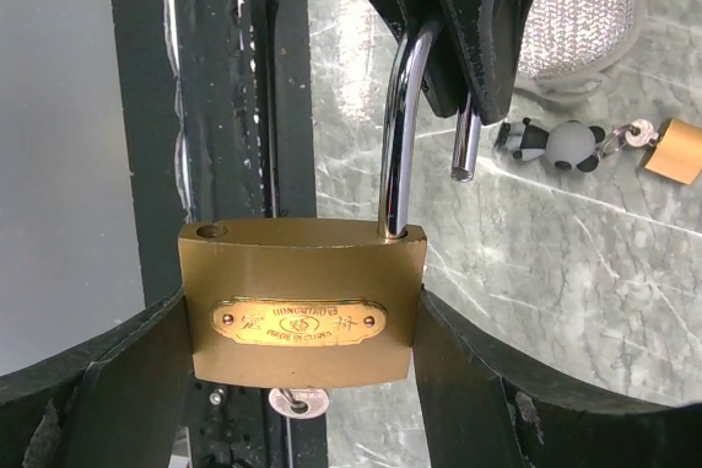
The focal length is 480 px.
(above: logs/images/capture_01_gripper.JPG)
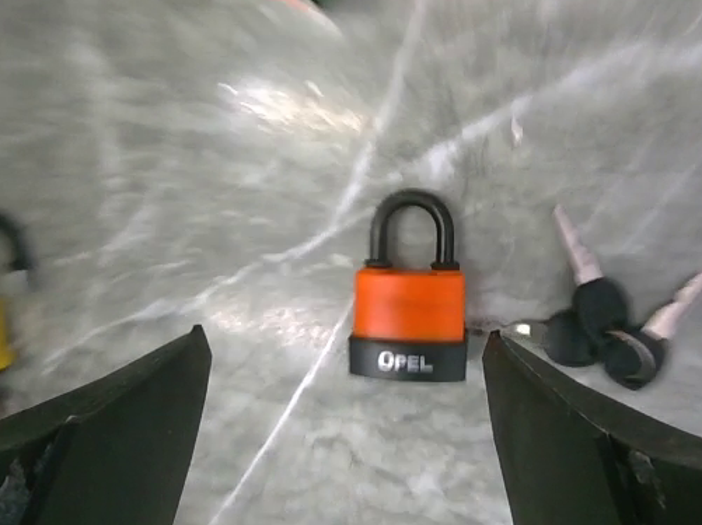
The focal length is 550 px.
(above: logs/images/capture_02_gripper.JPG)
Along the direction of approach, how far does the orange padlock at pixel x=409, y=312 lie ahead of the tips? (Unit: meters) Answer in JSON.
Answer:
{"result_m": 0.041}
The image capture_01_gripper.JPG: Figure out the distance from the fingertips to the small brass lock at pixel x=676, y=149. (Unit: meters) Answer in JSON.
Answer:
{"result_m": 0.247}
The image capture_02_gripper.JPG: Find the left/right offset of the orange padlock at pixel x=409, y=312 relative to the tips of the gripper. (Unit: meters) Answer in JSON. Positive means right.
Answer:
{"right_m": 0.022}
